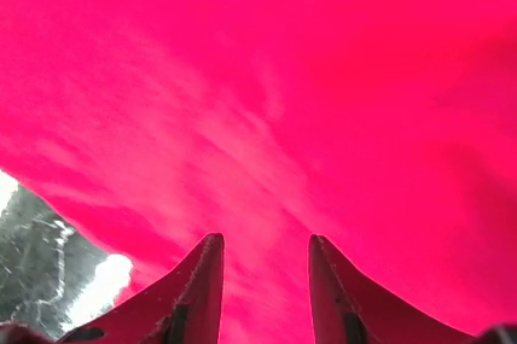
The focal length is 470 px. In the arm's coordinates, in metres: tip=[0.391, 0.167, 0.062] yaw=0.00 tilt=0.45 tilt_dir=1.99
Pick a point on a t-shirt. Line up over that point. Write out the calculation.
T-shirt: at (364, 69)
Spot straight below the gripper: (290, 174)
Gap right in the image ≈ 0.026 m
Gap up in the image ≈ 0.044 m
Image right, in the arm's axes = (cos(yaw), sin(yaw)) = (cos(0.00), sin(0.00)) = (1.000, 0.000)
Image up, in the arm's axes = (-sin(yaw), cos(yaw)) = (0.000, 1.000)
Move = gap right · image right + gap up · image up = 0.026 · (1.000, 0.000) + 0.044 · (0.000, 1.000) = (0.026, 0.044) m
Target = tip + move = (0.391, 0.167) + (0.026, 0.044) = (0.417, 0.211) m
Distance to move = √(0.026² + 0.044²) = 0.051 m
Lined up already (within 0.02 m)? 0.051 ≥ 0.02, so no
